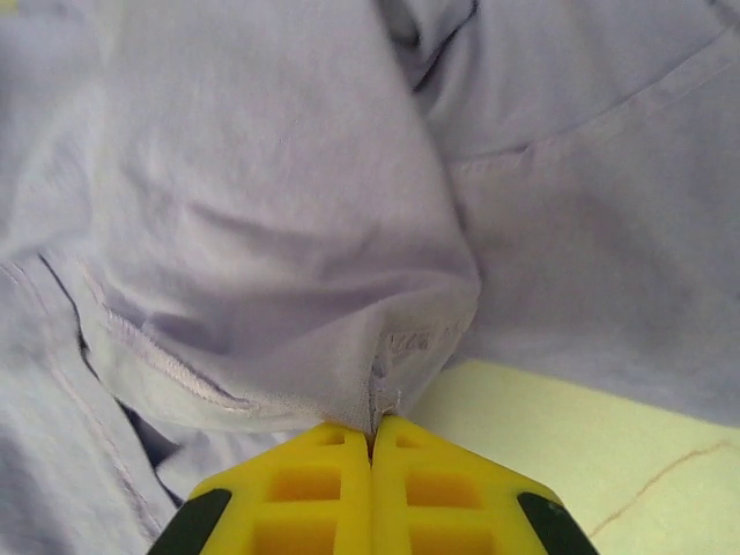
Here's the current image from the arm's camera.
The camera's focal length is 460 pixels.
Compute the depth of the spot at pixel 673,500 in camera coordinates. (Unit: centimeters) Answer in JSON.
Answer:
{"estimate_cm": 17}
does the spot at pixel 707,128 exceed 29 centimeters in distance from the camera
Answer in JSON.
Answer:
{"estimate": false}
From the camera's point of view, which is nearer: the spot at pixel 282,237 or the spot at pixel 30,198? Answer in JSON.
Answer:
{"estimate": "spot at pixel 282,237"}
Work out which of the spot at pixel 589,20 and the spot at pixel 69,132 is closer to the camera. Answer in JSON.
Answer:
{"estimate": "spot at pixel 589,20"}
